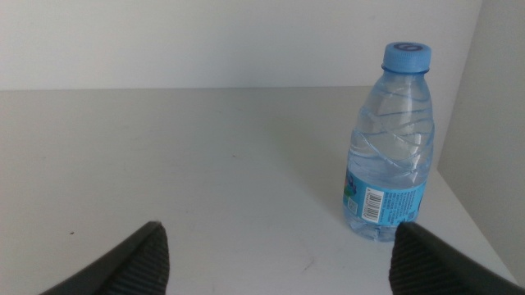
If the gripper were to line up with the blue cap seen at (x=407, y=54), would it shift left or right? right
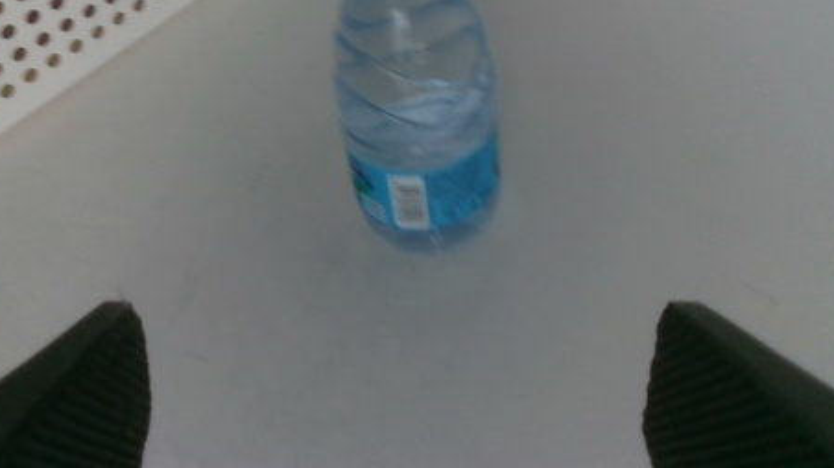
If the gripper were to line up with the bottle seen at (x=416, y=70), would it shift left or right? right
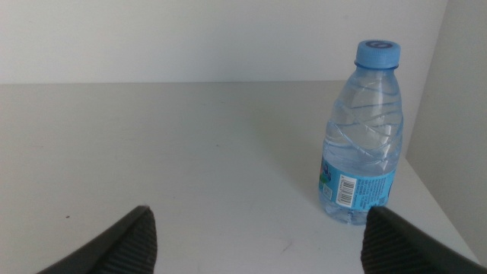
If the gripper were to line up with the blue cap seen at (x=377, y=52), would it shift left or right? right
